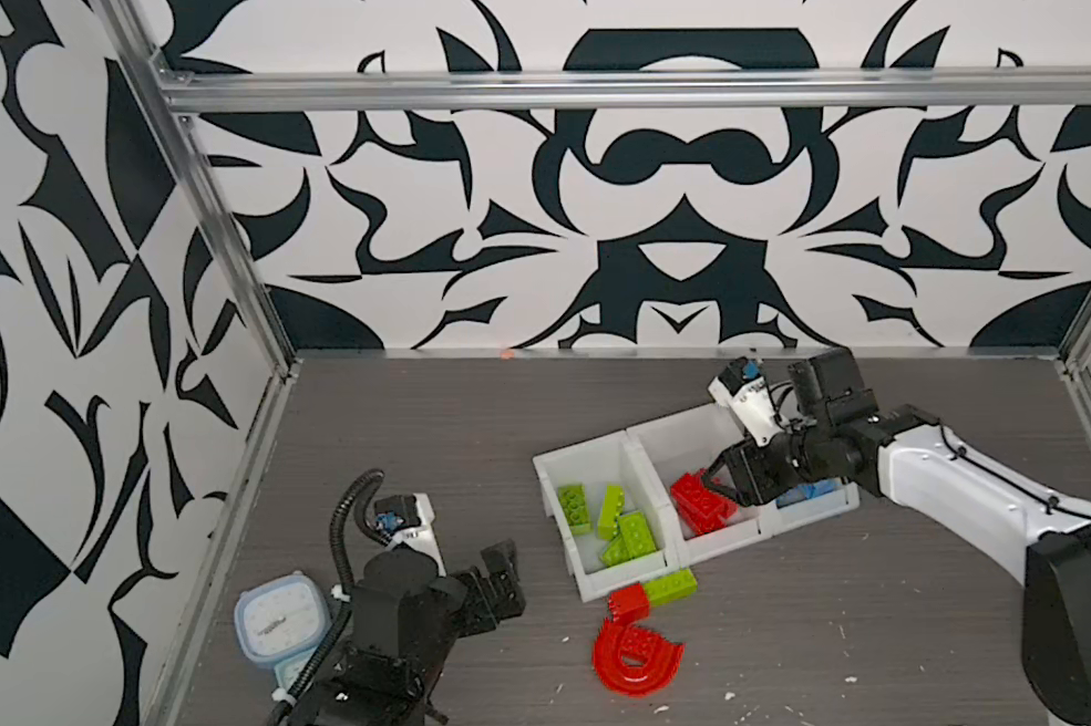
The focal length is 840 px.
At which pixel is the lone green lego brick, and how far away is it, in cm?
(573, 496), 104.4 cm
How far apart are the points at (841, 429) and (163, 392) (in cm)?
78.7
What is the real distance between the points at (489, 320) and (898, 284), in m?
0.599
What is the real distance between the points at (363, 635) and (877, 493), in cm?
43.4
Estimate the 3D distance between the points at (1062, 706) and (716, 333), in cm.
80.0
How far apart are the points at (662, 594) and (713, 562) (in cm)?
7.2
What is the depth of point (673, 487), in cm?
103.3
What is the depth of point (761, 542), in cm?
100.6
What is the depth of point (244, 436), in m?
1.201
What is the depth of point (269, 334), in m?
1.220
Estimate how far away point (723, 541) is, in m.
0.993
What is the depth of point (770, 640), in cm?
96.1
